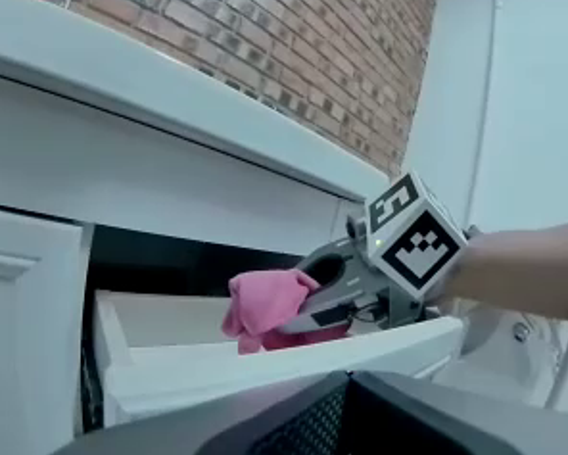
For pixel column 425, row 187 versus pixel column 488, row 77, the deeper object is pixel column 488, row 77.
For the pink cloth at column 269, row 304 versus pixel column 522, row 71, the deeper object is pixel column 522, row 71.
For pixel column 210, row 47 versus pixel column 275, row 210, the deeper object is pixel column 210, row 47.
